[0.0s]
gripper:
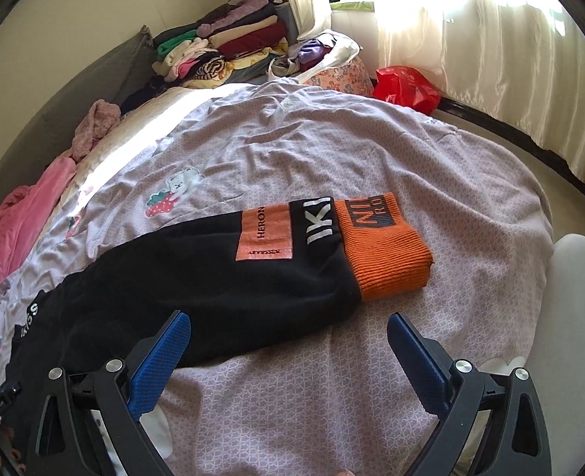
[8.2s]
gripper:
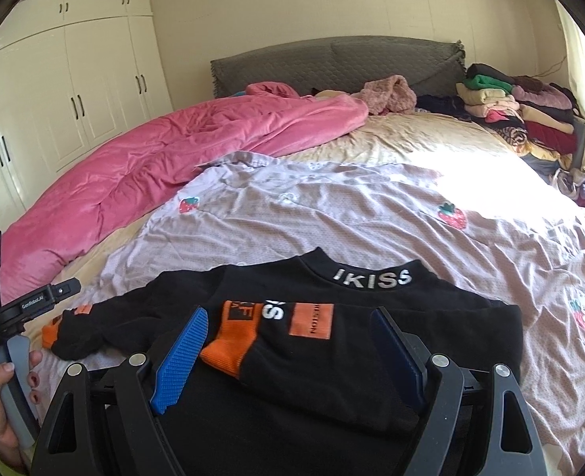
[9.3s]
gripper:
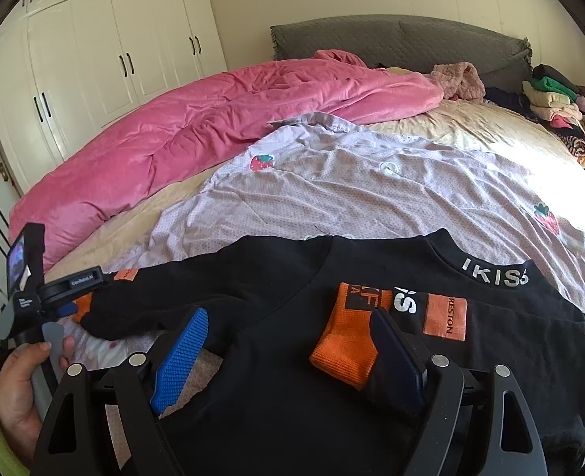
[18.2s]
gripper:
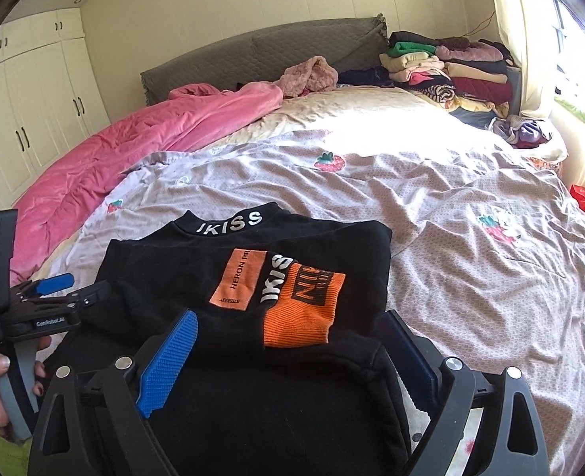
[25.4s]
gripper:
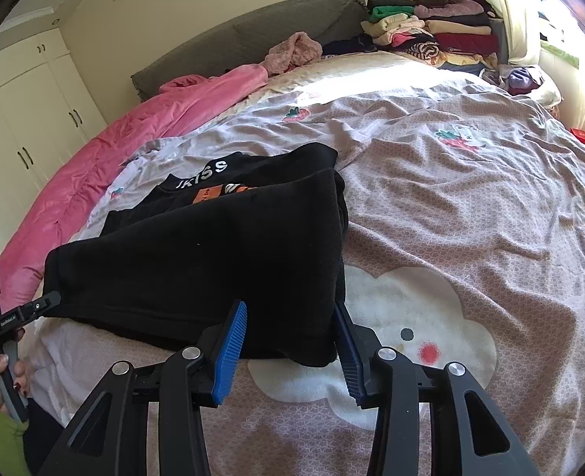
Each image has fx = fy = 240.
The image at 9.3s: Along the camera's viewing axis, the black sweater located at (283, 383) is 162 mm out.
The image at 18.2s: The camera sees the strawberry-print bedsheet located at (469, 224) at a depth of 230 mm.
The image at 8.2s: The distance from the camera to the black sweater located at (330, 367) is 199 mm.
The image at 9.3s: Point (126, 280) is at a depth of 284 mm.
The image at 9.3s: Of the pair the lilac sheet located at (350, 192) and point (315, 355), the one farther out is the lilac sheet located at (350, 192).
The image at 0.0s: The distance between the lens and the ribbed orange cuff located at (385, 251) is 133 mm.
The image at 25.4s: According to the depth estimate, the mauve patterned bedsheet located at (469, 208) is 154 mm from the camera.
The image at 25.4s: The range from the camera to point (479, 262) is 127 mm.
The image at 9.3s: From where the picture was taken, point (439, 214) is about 285 mm away.
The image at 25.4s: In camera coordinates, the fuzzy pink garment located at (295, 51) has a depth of 1276 mm.
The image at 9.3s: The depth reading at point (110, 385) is 53 mm.
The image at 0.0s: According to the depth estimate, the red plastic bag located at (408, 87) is 965 mm from the camera.
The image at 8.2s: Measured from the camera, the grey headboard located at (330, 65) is 1539 mm away.
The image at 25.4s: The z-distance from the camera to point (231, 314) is 103 mm.
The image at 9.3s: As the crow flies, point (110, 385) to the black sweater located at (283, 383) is 136 mm.
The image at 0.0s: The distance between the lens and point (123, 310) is 164 mm.
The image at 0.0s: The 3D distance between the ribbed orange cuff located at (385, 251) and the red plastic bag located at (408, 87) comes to 1260 mm.
